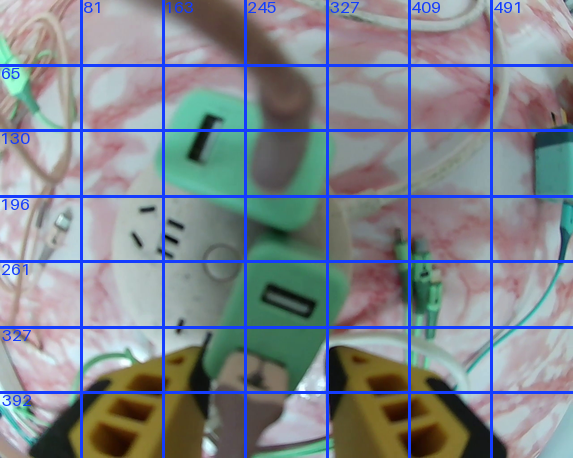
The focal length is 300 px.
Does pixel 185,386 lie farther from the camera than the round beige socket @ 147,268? no
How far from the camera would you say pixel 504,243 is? 0.132 meters
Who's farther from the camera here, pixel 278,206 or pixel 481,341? pixel 481,341
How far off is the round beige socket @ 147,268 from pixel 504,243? 0.190 meters
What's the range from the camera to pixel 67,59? 0.145 meters
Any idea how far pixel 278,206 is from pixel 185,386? 0.051 meters
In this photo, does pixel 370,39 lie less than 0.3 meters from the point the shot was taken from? yes
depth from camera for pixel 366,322 0.139 meters
